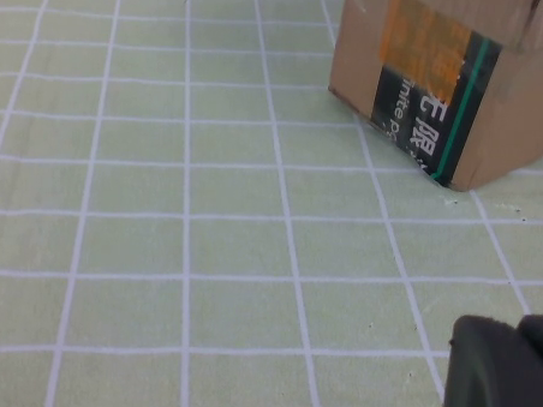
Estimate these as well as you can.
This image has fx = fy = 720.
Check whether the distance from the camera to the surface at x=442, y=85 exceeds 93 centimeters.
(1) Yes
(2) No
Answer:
(2) No
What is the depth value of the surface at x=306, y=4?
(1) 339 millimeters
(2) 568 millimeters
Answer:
(2) 568 millimeters
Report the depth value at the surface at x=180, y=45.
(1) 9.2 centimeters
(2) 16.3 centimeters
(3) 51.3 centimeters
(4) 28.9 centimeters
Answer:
(3) 51.3 centimeters
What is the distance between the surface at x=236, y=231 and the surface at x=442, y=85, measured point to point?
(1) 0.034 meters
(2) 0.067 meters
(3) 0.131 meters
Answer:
(3) 0.131 meters
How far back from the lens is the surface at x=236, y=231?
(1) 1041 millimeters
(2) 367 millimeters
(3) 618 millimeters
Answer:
(2) 367 millimeters
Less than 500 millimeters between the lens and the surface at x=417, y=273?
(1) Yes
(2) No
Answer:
(1) Yes
